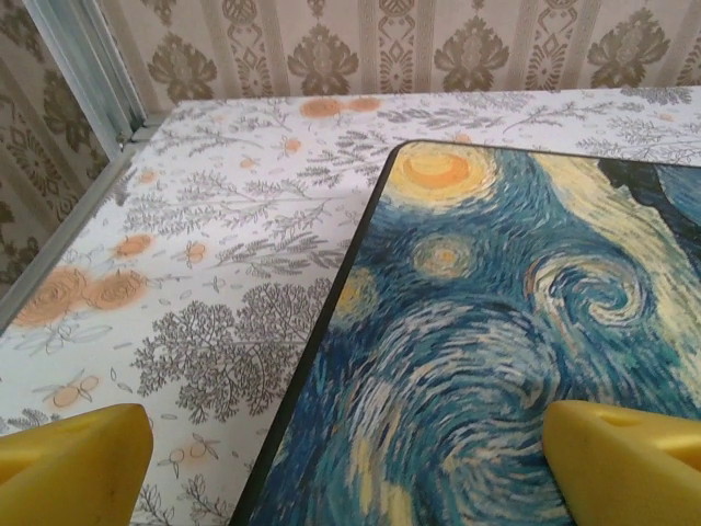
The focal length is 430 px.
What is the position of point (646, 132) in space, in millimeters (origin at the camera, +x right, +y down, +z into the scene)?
(234, -105, 338)

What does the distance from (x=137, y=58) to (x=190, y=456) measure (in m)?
0.40

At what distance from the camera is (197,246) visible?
10.91 inches

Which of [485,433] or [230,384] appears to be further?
[230,384]

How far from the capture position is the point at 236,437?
188 millimetres

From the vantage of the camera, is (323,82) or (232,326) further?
(323,82)

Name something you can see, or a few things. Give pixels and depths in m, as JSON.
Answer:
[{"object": "flowery table", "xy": [208, 230], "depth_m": 0.287}]

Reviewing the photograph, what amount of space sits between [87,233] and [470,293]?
0.28m

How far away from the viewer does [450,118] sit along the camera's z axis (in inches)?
14.55

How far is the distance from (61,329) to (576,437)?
0.26 metres

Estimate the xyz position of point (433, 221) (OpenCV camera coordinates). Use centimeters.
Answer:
(2.8, -1.5, 15.0)

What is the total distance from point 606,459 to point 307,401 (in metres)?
0.07

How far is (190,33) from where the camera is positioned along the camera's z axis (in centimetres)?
39.8

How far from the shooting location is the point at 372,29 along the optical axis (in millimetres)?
387

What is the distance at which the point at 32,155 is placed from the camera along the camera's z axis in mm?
353

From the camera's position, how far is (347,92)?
0.43m

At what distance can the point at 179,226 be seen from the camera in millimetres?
293

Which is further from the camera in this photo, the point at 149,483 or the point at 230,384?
the point at 230,384
